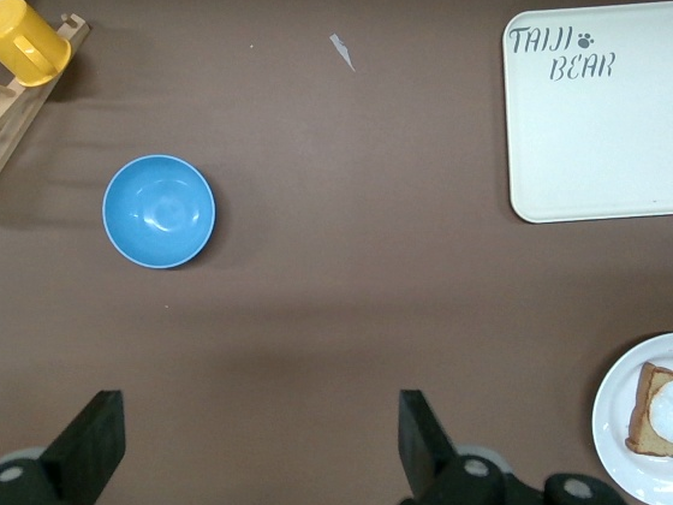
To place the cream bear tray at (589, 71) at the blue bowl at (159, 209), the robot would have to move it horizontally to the left in the image.
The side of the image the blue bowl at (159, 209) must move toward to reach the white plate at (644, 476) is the right.
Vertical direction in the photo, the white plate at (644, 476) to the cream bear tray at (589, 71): up.
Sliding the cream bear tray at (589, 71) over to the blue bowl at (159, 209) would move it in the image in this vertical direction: down.
